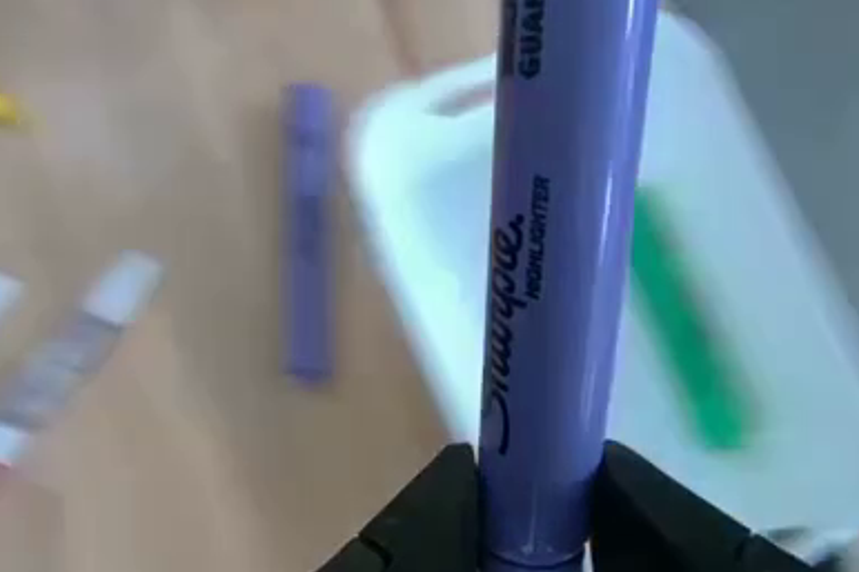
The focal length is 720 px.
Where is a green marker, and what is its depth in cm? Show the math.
Location: (682, 323)
Edges: (655, 335), (706, 312)
Span in the image = √((706 - 655)² + (335 - 312)²) = 56 px
Physical span ≈ 2.4 cm
Distance from the camera = focal length × physical span / span in the image = 720 × 2.4 / 56 = 30.9 cm
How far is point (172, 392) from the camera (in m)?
0.272
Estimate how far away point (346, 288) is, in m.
0.294
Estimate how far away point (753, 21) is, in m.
1.415
